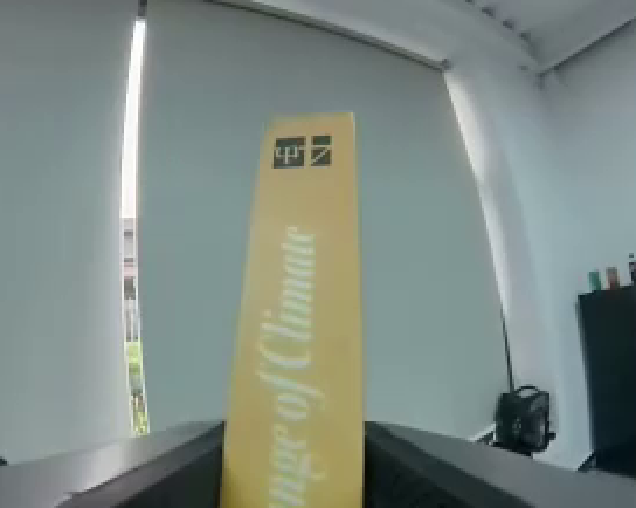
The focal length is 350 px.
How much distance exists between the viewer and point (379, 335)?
1318 mm

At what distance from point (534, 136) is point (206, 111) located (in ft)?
6.261

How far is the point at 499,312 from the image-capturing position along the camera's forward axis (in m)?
1.717

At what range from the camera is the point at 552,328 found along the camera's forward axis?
157.2cm

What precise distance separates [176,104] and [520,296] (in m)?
1.769

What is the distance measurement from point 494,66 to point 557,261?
4.035 feet

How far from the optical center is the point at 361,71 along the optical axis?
1.627 m

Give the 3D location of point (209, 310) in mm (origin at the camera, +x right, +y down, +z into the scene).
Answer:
(-328, 170, 1034)

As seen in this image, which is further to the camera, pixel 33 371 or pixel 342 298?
pixel 33 371

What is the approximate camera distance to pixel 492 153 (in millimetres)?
1780

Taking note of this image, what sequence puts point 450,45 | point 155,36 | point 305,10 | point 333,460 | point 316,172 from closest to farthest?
1. point 333,460
2. point 316,172
3. point 155,36
4. point 305,10
5. point 450,45

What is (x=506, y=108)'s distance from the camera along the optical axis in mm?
1855

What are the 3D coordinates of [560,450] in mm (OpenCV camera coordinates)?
(1201, 963, 1436)

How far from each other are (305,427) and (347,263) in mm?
46

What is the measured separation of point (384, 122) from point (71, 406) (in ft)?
5.418

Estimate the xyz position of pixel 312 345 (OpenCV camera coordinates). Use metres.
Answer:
(-0.001, 0.025, 0.094)

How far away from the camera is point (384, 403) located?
1.261 metres

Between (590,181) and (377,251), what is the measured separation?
185.6 centimetres

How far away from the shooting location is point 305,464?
82mm

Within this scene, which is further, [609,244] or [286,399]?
[609,244]

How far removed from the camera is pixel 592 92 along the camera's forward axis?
201.4 cm

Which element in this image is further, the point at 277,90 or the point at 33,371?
the point at 277,90

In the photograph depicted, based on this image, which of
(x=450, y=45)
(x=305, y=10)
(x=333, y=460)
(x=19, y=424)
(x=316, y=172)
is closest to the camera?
(x=333, y=460)
